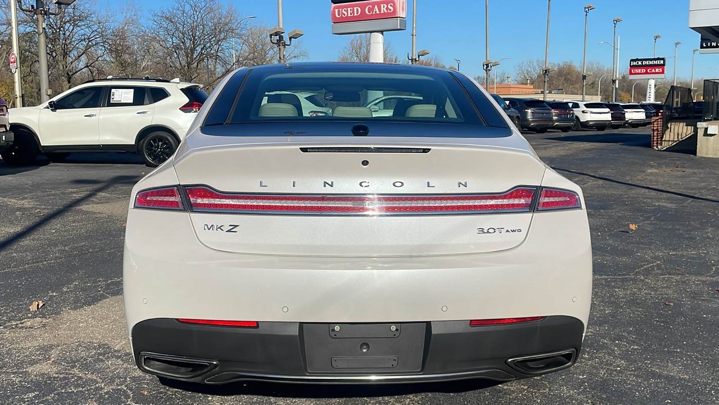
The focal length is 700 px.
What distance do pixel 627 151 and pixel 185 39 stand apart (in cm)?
2881

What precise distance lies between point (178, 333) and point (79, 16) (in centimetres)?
3965

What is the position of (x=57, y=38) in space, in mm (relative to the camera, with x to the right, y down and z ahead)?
(-15644, -8466, 36483)

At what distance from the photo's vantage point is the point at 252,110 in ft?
11.4

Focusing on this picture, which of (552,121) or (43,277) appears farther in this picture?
(552,121)

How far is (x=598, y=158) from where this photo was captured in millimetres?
18051

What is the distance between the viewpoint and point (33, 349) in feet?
13.1

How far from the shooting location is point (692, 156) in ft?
62.8

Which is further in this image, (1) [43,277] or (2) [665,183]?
(2) [665,183]

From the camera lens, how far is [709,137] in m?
19.3

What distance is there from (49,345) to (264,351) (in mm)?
2101

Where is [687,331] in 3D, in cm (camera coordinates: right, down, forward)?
(204, 80, 431)

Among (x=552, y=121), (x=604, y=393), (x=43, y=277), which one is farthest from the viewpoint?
(x=552, y=121)

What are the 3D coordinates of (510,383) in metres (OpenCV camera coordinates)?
(0.77, 0.92, 3.54)

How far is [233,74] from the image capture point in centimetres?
387

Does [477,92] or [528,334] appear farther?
[477,92]

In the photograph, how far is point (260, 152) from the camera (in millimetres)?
2640

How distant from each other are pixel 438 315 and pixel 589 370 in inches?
60.8

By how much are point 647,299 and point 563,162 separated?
12.4 m

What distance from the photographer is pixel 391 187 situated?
2.58 m

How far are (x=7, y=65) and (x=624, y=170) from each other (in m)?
37.5

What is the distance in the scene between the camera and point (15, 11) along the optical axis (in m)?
21.8

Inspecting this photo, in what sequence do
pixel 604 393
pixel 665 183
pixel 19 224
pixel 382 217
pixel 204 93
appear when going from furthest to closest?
pixel 204 93 > pixel 665 183 > pixel 19 224 > pixel 604 393 > pixel 382 217
